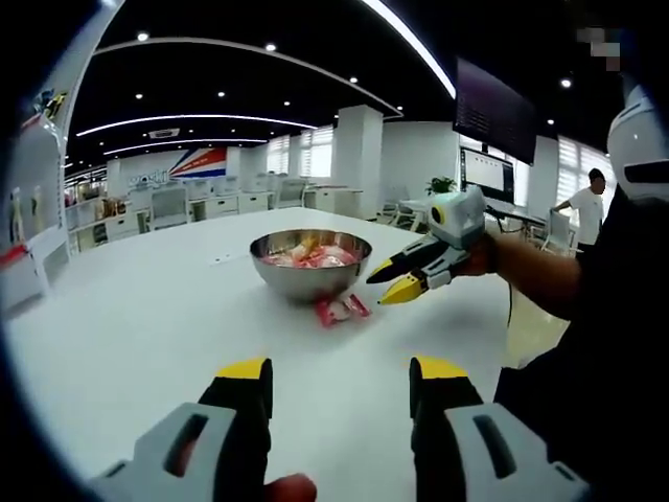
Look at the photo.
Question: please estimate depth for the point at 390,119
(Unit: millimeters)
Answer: approx. 4680 millimeters

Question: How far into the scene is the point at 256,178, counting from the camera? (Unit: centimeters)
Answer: approx. 241.4 centimeters

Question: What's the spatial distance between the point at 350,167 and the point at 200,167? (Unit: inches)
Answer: approx. 204.6 inches

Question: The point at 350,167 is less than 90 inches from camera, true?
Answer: nope

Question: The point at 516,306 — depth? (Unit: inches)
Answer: approx. 68.2 inches

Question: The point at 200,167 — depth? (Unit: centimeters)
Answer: approx. 576.7 centimeters

